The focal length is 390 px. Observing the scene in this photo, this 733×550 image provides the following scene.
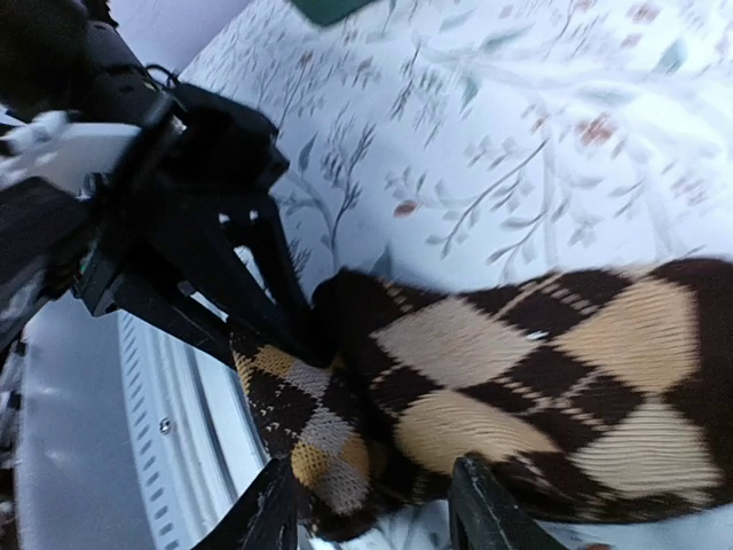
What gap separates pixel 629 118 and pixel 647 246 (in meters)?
0.06

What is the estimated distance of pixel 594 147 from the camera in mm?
134

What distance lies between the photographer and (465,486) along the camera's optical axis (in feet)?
0.27

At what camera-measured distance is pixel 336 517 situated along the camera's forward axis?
9.9cm

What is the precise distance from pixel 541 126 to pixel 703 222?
80 millimetres

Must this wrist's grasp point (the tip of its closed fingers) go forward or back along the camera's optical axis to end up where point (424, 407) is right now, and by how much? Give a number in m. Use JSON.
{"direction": "forward", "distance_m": 0.022}

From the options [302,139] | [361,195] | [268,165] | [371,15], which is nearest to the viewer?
[268,165]

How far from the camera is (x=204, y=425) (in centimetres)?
18.6

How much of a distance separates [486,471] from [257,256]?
12.2cm

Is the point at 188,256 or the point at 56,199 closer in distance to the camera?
the point at 56,199

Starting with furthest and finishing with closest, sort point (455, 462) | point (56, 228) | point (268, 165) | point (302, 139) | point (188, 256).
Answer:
point (302, 139) > point (268, 165) > point (188, 256) > point (455, 462) > point (56, 228)

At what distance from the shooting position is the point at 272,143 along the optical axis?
0.501 feet

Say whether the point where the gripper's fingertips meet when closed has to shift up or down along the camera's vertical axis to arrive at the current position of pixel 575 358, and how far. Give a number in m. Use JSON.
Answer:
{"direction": "up", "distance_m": 0.026}

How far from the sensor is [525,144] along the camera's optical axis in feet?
0.50

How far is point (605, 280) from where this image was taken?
111mm

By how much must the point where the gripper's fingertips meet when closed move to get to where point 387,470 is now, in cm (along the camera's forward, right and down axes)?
(2.4, 0.5, 1.3)

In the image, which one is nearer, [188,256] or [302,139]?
[188,256]

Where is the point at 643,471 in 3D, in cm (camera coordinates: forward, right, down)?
(8.0, 7.6, 5.5)

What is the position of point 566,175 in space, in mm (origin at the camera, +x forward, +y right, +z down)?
(137, 78, -38)

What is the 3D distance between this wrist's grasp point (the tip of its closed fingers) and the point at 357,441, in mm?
20

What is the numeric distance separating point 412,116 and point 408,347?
0.13 meters

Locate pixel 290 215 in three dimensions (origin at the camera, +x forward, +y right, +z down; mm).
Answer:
(214, -43, -31)

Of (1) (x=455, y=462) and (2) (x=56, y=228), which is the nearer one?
(2) (x=56, y=228)

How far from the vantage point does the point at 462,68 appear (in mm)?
191

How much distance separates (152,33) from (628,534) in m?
0.77

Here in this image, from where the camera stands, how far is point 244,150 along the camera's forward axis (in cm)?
14.0
